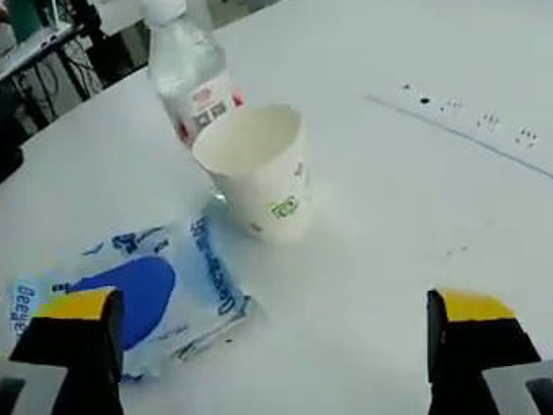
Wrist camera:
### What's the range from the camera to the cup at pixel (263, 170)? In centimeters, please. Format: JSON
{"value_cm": 20.2}

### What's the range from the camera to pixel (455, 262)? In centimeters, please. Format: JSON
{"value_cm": 21.1}

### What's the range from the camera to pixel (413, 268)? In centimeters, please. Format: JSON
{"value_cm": 21.8}

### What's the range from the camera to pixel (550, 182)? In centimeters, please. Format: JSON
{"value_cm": 22.1}

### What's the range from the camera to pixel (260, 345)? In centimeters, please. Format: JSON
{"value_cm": 21.0}

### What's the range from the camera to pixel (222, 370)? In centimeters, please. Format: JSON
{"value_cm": 20.3}

